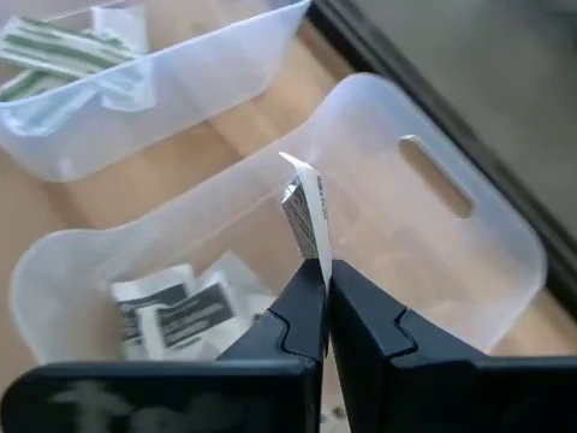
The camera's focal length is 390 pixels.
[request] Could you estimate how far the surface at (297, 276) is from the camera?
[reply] Depth: 9.3 centimeters.
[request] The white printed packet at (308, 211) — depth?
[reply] Somewhere near 11.4 centimeters.
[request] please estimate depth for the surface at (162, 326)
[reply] Estimated at 19.6 centimeters.
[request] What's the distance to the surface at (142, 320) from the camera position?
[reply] The surface at (142, 320) sits about 19.4 centimeters away.
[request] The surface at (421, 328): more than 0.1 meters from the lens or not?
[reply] no
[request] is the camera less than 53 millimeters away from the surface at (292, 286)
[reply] no
